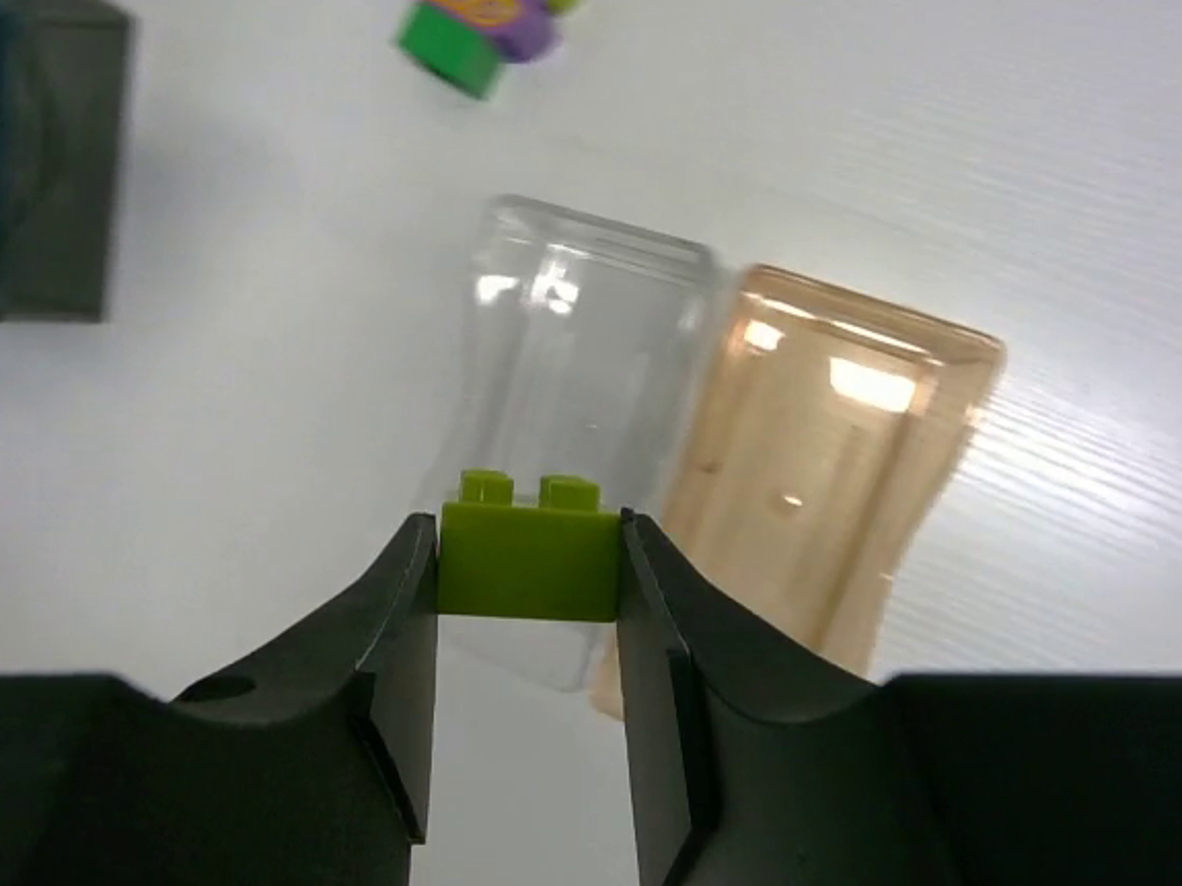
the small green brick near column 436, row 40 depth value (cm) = 31.6
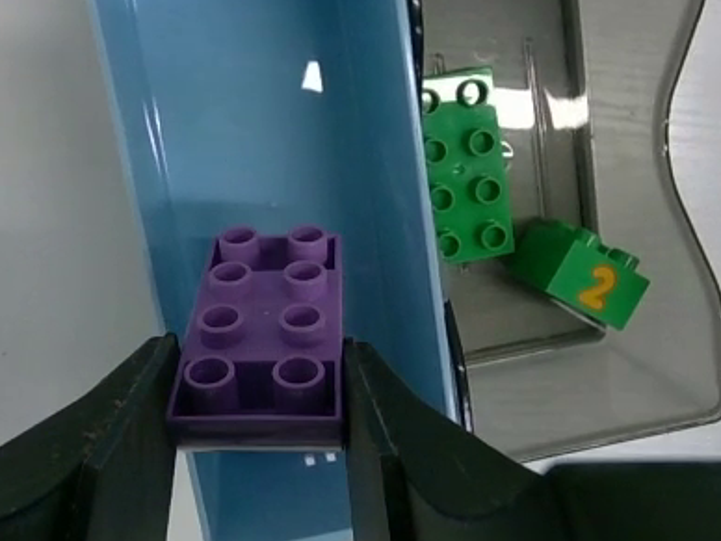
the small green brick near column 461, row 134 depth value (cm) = 24.0
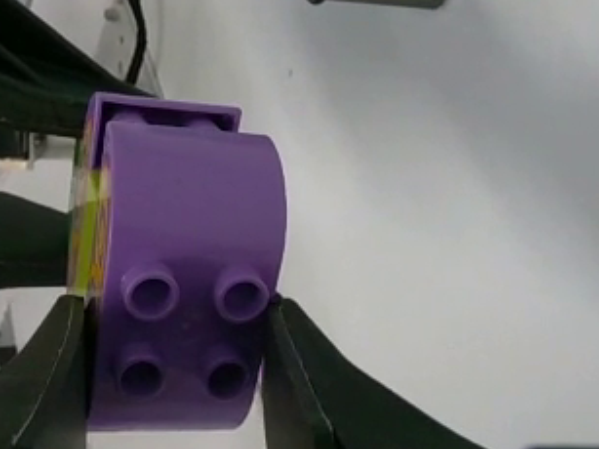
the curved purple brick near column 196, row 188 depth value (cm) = 13.4
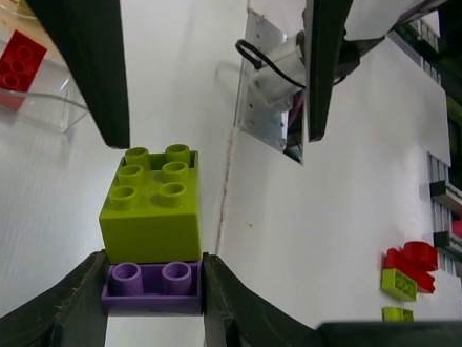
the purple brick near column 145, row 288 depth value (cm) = 13.7
